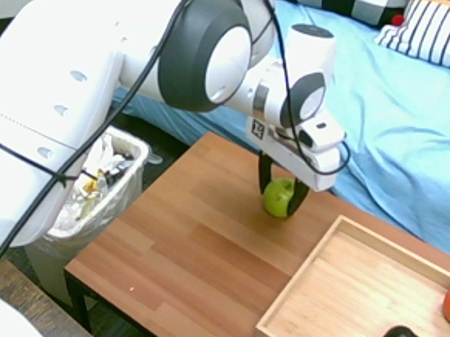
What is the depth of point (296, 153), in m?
1.028
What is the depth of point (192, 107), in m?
0.534
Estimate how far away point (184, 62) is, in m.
0.505
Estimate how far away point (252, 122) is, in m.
1.109
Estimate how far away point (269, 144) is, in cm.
108.3
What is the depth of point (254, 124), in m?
1.106
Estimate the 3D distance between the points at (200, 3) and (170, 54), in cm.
5.2
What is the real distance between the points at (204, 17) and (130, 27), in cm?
6.6
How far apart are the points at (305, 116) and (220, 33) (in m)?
0.432
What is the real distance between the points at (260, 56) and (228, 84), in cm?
18.5
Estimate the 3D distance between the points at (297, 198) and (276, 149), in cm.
9.5
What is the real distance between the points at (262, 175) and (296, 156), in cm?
12.4
